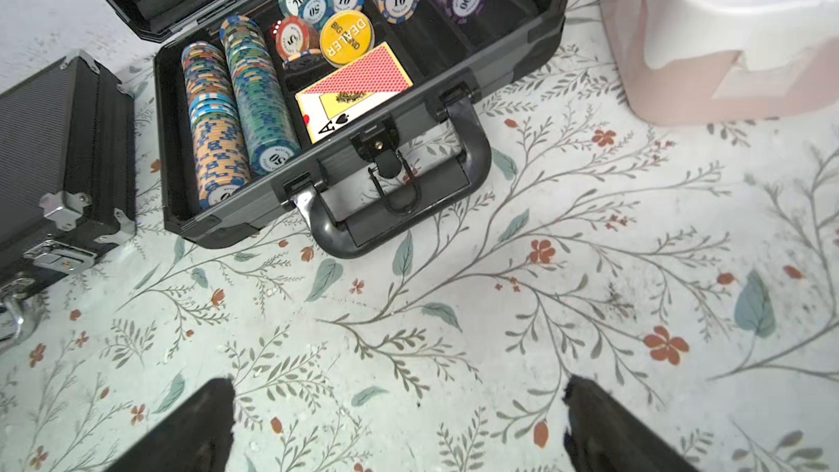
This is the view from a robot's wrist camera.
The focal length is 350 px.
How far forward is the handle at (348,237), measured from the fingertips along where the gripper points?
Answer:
The approach-axis offset between the TCP and the handle at (348,237) is 14.2 centimetres.
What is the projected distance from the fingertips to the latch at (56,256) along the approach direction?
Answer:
Counting only the direction the gripper points, the latch at (56,256) is ahead of the jaw tips by 17.3 centimetres.
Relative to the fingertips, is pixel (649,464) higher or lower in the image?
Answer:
In the image, pixel (649,464) appears lower than the fingertips.
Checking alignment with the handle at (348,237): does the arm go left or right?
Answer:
To grasp the handle at (348,237), the jaws have to slide left.
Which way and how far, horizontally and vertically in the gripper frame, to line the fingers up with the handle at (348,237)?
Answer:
The alignment correction needed for the handle at (348,237) in the end effector's frame is 3.8 centimetres to the left and 3.8 centimetres down.
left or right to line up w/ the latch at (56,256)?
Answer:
To grasp the latch at (56,256), the jaws have to slide left.
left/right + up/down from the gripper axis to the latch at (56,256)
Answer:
To center the latch at (56,256) on the tool axis, the gripper moves 28.8 centimetres to the left and 7.6 centimetres down.
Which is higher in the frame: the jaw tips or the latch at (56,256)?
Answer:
In the frame, the latch at (56,256) appears higher than the jaw tips.
